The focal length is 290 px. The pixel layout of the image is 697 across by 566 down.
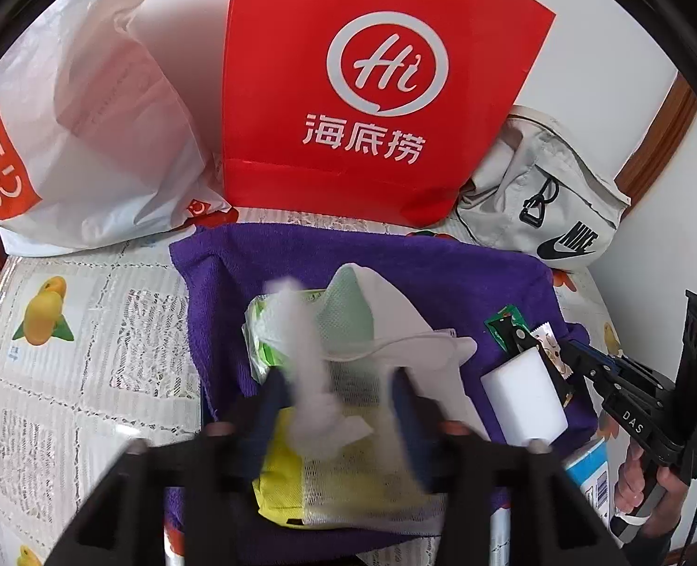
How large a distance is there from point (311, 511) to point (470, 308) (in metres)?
0.216

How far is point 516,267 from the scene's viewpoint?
0.274 metres

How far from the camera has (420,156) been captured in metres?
0.222

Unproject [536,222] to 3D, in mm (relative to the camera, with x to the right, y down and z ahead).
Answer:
(219, -74, 279)

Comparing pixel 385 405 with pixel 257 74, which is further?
pixel 257 74

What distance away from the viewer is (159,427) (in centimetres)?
13.2

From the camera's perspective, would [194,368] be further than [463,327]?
No

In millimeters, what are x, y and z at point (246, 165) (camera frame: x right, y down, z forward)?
(-85, -101, 218)

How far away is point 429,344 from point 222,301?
0.401 feet

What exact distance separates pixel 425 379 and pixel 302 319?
0.242ft

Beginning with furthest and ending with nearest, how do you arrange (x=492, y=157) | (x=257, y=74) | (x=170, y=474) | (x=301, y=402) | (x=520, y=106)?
1. (x=492, y=157)
2. (x=520, y=106)
3. (x=257, y=74)
4. (x=301, y=402)
5. (x=170, y=474)

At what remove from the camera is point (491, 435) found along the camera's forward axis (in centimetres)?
18.5

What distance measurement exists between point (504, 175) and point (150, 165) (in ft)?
1.102

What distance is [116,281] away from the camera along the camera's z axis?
0.174 meters

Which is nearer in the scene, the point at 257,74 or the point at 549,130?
the point at 257,74

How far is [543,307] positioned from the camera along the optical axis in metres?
0.262

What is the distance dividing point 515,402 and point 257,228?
22.9cm

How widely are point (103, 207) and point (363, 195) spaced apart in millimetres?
218

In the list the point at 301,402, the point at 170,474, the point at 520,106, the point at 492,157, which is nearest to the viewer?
the point at 170,474

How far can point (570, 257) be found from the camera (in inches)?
12.69

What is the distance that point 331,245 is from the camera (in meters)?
0.212

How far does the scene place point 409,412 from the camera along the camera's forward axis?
0.288ft

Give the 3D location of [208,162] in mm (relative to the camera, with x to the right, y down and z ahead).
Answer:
(-125, -112, 223)
